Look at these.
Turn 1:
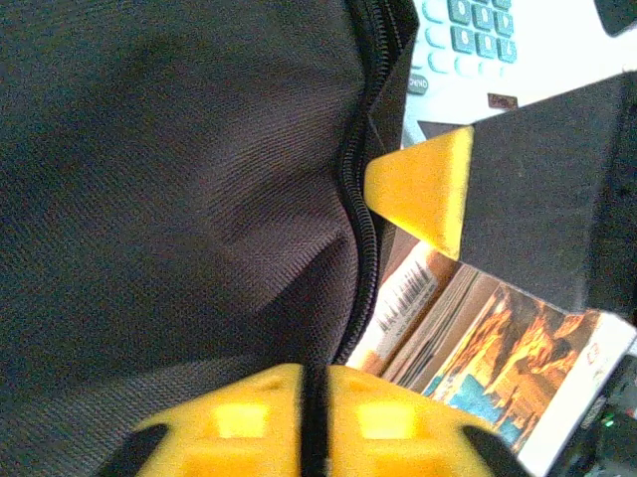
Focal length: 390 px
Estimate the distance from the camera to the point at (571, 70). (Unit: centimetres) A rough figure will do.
33
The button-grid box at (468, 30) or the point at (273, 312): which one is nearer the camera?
point at (273, 312)
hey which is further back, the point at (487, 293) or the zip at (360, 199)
point at (487, 293)
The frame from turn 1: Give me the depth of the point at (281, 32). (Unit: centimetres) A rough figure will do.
14
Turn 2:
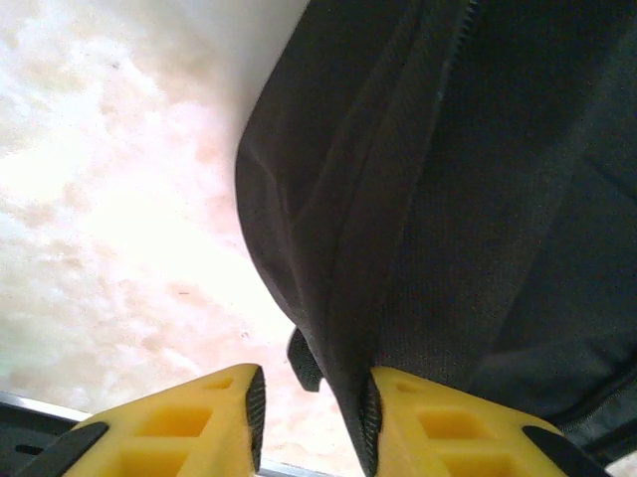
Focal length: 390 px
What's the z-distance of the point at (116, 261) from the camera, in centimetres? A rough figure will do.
19
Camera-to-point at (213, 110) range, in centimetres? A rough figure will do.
17
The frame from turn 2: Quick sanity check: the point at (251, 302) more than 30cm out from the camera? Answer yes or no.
no
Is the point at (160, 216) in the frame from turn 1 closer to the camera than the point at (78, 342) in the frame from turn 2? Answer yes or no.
yes
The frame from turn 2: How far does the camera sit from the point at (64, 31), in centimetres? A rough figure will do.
15
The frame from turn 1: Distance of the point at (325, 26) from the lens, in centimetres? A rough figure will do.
15
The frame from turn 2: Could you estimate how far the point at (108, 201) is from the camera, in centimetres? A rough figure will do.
18
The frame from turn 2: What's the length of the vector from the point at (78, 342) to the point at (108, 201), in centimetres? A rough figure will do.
8
